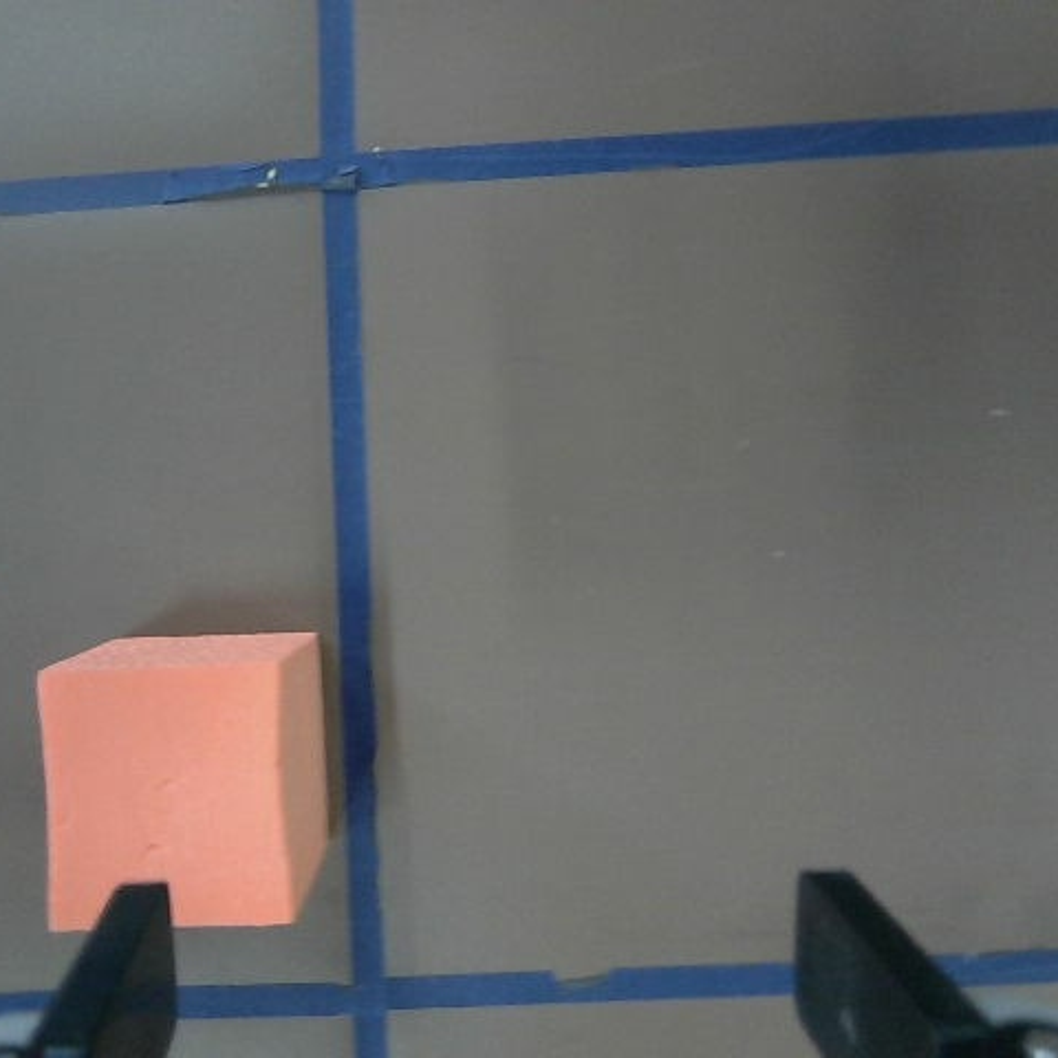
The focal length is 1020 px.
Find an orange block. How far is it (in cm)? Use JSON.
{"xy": [184, 743], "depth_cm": 23.7}
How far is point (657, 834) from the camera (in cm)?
29.5
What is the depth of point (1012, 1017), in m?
0.301
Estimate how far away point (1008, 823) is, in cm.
29.2
